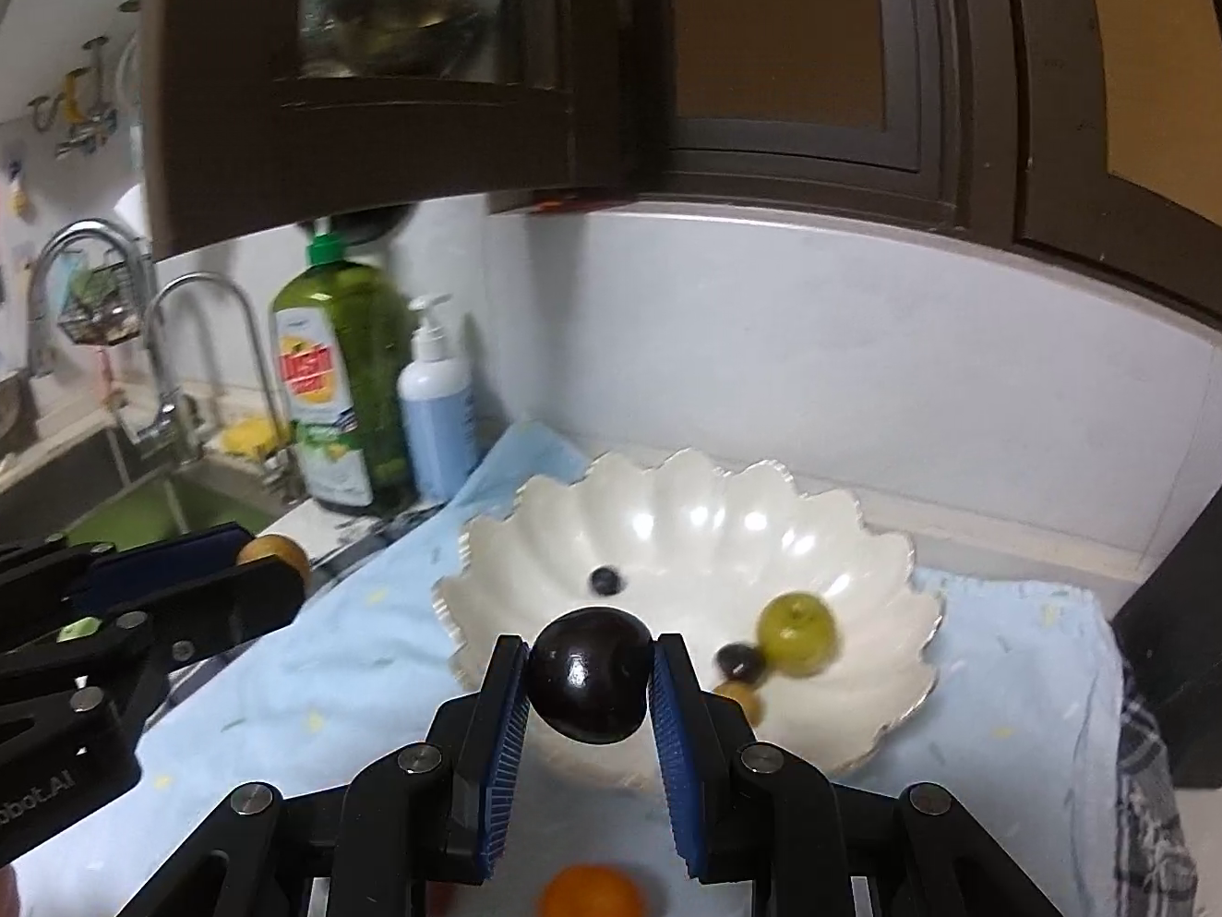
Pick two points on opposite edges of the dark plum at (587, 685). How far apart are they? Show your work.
True span ≈ 2.8 cm
Opposite edges: (580, 742), (597, 606)
Apparent span = √((597 - 580)² + (742 - 606)²) = 137 px
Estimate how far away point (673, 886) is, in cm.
21.2
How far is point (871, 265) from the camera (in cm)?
31.9
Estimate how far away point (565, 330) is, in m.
0.440
